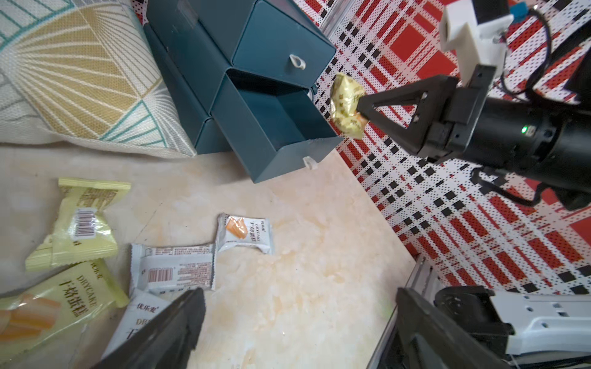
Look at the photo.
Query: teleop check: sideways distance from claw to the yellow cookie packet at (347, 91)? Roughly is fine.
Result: Just about 53 millimeters right.
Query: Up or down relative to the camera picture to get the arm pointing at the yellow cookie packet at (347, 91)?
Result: The answer is up.
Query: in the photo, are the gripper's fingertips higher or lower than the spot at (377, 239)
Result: In the photo, the gripper's fingertips appear lower than the spot at (377, 239).
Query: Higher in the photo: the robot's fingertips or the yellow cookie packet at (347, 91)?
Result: The yellow cookie packet at (347, 91) is higher in the photo.
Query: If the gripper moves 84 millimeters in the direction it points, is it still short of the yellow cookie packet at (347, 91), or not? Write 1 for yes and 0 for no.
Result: 1
